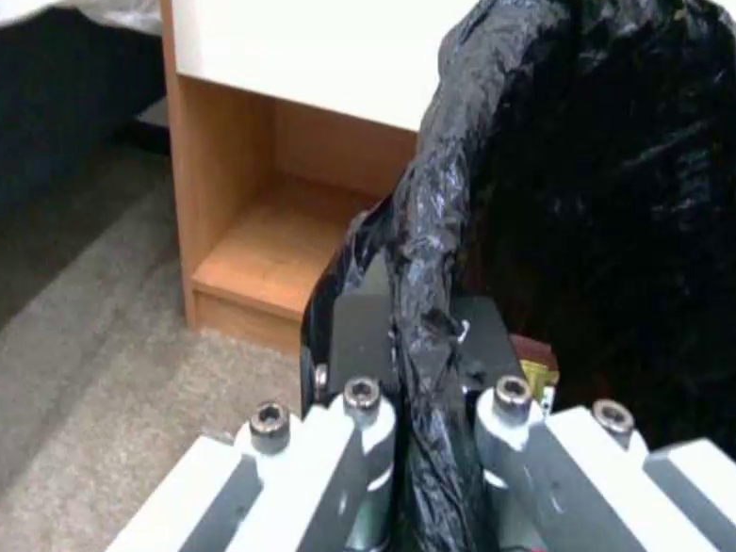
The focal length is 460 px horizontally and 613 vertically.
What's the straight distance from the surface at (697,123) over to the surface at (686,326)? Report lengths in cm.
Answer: 7.4 centimeters
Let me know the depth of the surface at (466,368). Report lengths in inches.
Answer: 3.9 inches
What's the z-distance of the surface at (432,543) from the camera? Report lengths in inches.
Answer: 3.4 inches
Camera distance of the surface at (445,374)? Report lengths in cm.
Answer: 9.5 centimeters
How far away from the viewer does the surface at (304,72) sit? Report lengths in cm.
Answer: 45.8 centimeters
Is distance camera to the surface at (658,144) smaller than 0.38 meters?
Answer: yes
